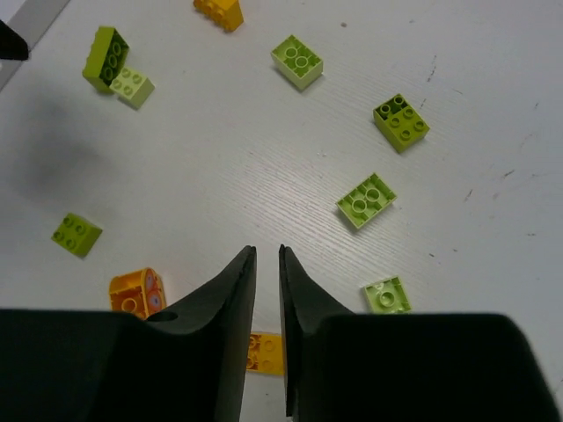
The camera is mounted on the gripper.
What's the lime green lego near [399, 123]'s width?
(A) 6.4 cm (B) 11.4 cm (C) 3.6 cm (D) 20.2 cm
C

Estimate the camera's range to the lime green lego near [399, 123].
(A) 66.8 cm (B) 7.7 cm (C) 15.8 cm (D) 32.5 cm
D

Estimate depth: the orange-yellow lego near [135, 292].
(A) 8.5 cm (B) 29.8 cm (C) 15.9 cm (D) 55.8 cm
B

